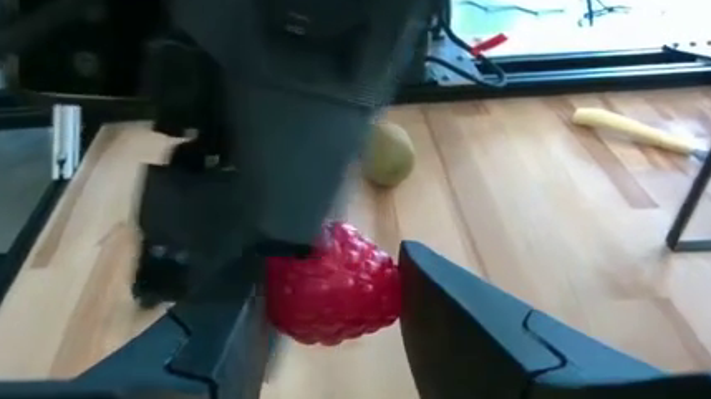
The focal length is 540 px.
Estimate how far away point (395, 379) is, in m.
0.341
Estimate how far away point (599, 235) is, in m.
0.429
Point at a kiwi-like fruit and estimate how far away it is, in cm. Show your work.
Pixel: (390, 153)
Opposite edges: (378, 186), (400, 125)
Span in pixels = sqrt((400 - 378)^2 + (186 - 125)^2) = 65 px
Actual span ≈ 5.8 cm
Distance from the camera = focal length * actual span / span in pixels = 540 * 5.8 / 65 = 48.2 cm
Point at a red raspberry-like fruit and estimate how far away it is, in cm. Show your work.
Pixel: (330, 285)
Opposite edges: (318, 245), (347, 340)
Span in pixels = sqrt((347 - 318)^2 + (340 - 245)^2) = 99 px
Actual span ≈ 1.9 cm
Distance from the camera = focal length * actual span / span in pixels = 540 * 1.9 / 99 = 10.4 cm
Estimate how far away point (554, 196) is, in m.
0.473
